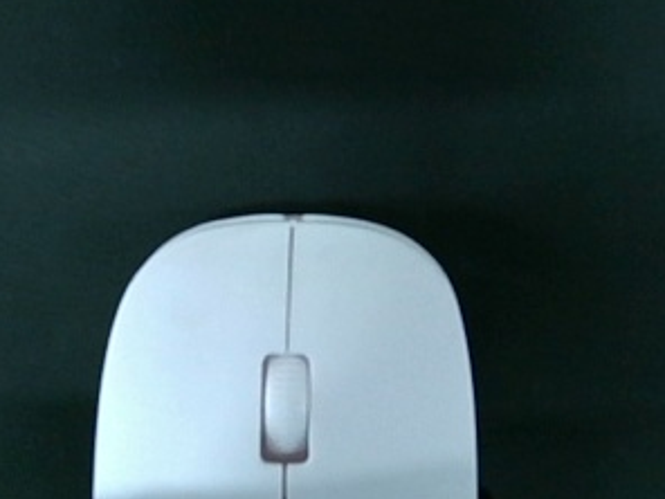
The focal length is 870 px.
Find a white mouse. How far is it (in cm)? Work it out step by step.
Pixel: (284, 470)
Endpoints: (95, 469), (475, 469)
Size in the image = 475 - 95 = 380 px
True size ≈ 5.8 cm
Depth = focal length * true size / size in the image = 870 * 5.8 / 380 = 13.3 cm
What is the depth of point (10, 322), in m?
0.159
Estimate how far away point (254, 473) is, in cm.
13.1
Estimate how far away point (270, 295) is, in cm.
13.4
